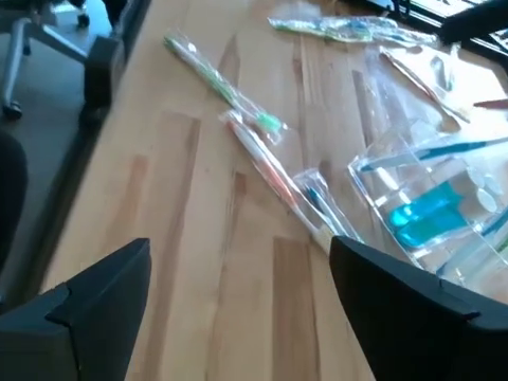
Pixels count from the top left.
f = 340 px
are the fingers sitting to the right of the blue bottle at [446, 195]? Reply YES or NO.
NO.
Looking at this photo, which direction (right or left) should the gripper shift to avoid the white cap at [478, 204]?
Left.
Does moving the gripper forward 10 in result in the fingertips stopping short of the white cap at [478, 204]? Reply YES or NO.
NO.
